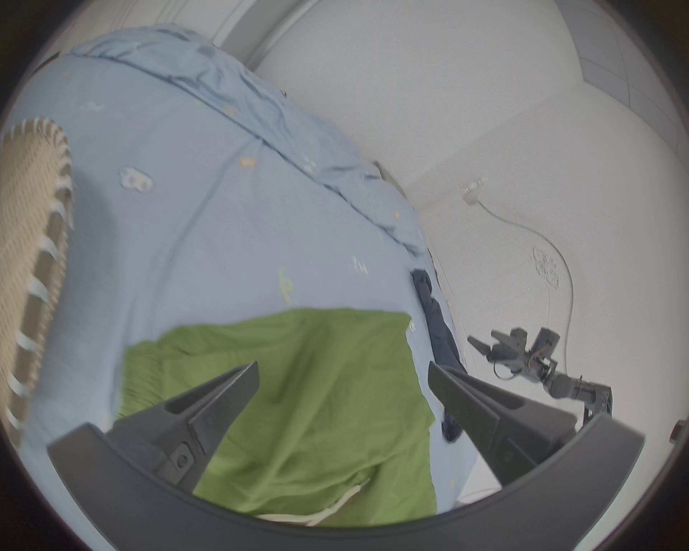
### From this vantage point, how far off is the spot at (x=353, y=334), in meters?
0.23 meters

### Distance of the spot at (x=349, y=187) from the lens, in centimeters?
50 centimeters

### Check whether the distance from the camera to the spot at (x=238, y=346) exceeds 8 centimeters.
yes

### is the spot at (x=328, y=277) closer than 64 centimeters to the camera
yes

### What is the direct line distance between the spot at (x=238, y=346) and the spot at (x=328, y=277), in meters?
0.19 meters

